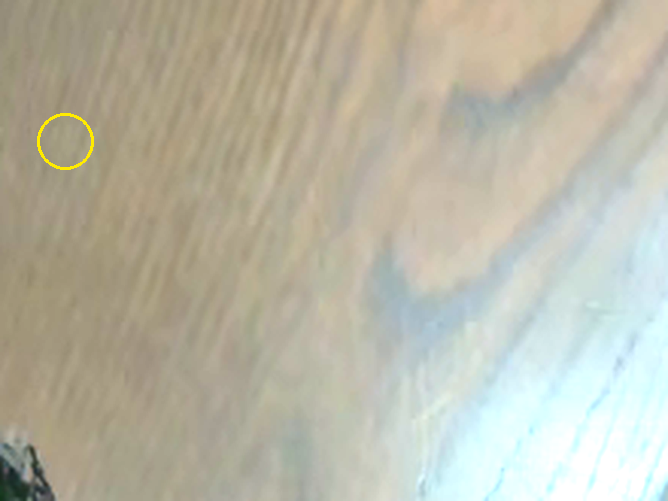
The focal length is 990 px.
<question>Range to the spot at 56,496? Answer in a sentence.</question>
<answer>The spot at 56,496 sits about 0.378 metres away.</answer>
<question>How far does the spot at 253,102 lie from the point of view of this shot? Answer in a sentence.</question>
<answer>That's 0.340 metres.</answer>
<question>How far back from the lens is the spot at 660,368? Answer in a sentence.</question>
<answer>That's 0.333 metres.</answer>
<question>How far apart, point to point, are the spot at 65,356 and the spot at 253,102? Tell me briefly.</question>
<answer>Roughly 0.112 metres.</answer>
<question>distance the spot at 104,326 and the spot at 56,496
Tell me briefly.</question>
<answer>roughly 0.065 metres</answer>
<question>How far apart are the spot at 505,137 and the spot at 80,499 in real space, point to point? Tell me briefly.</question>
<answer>Roughly 0.199 metres.</answer>
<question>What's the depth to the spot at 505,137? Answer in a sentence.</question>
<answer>It's 0.328 metres away.</answer>
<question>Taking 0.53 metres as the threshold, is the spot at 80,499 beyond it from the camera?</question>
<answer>nope</answer>
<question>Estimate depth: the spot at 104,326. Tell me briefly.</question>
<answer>Depth: 0.364 metres.</answer>
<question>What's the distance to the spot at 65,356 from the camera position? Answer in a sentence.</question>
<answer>I'd estimate 0.368 metres.</answer>
